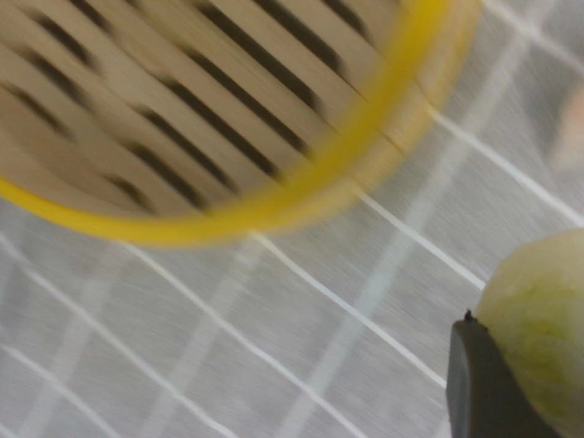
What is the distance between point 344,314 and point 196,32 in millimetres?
111

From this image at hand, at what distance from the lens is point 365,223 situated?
0.198 m

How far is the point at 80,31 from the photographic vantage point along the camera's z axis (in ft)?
0.605

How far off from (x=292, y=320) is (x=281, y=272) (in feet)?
0.064

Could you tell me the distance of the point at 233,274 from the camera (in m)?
0.216

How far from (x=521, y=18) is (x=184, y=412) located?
0.636 feet

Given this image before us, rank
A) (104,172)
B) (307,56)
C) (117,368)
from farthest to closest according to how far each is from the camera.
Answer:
1. (117,368)
2. (104,172)
3. (307,56)

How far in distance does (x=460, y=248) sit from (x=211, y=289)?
97 millimetres

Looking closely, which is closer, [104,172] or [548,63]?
[548,63]

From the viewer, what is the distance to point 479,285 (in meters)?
0.192

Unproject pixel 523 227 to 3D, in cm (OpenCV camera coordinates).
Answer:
(7.8, 0.3, 18.4)

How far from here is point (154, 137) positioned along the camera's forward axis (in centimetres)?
19.1

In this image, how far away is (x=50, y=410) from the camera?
0.249 meters

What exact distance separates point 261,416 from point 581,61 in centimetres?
17.2

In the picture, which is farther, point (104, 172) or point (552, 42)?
point (104, 172)

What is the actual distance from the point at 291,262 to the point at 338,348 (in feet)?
0.123

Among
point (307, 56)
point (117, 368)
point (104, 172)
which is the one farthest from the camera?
point (117, 368)

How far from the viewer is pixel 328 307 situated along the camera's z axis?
20.8cm

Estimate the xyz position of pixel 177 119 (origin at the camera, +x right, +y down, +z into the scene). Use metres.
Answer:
(-0.038, -0.033, 0.187)

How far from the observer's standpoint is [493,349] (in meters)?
0.095

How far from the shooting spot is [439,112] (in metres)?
0.184

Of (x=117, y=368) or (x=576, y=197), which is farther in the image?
(x=117, y=368)

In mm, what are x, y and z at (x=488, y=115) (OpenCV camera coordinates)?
(65, -34, 180)
